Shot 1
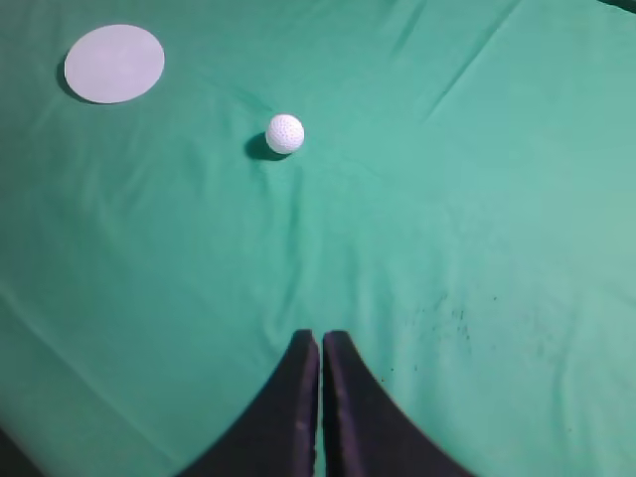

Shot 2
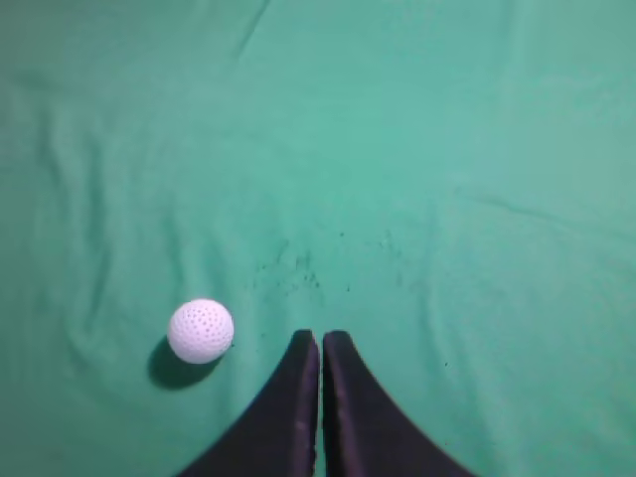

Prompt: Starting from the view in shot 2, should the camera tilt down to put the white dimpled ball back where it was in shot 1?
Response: yes

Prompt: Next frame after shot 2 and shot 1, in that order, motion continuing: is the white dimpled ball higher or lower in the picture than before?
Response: higher

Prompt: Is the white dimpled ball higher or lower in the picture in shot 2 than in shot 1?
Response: lower

